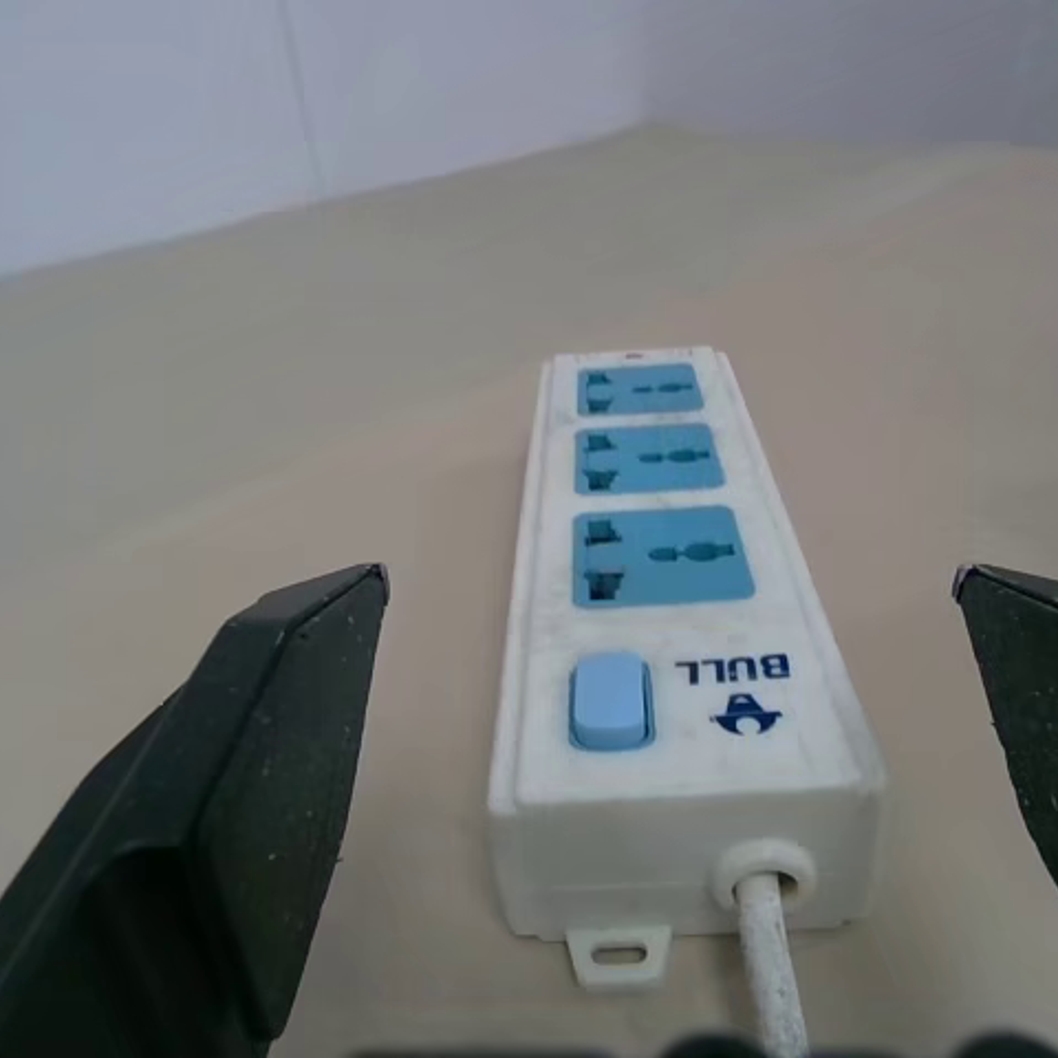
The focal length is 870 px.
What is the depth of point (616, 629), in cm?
14.7
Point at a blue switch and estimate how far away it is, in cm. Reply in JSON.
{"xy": [613, 715], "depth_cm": 12.6}
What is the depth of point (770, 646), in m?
0.141
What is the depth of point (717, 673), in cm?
13.6
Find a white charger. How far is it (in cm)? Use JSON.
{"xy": [686, 783], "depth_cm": 11.8}
